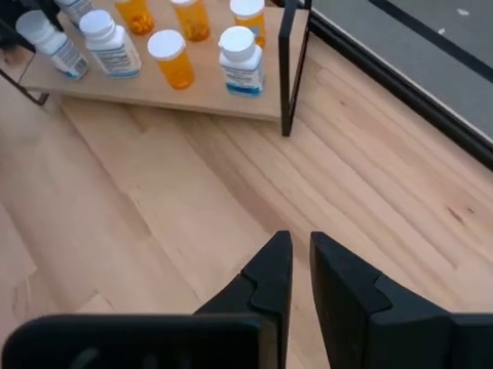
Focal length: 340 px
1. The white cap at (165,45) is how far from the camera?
Its depth is about 16.0 in.
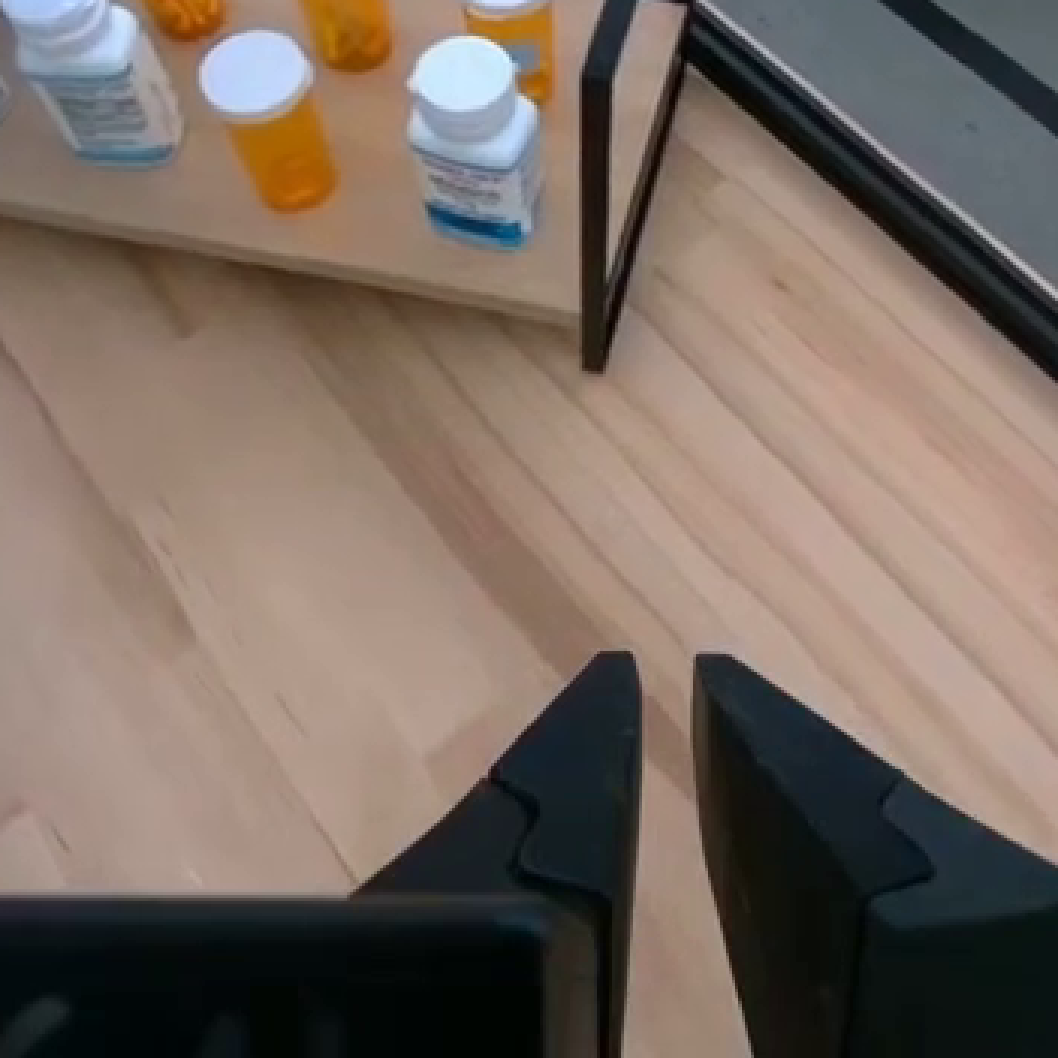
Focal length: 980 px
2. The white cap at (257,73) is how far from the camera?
Its depth is about 15.9 in.
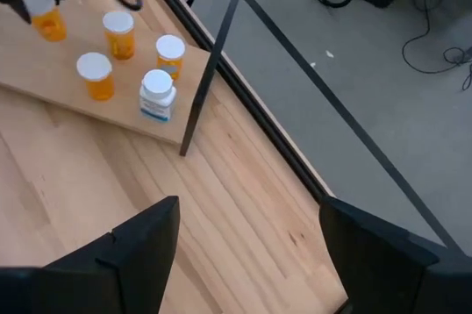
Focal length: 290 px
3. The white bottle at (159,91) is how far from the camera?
Its depth is about 15.4 in.
